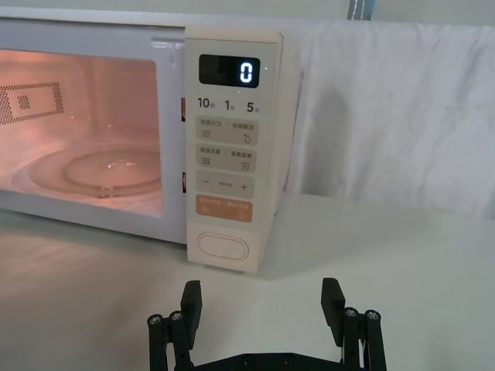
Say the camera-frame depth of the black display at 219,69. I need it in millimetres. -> approx. 255 mm
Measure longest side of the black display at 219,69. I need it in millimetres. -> approx. 51 mm
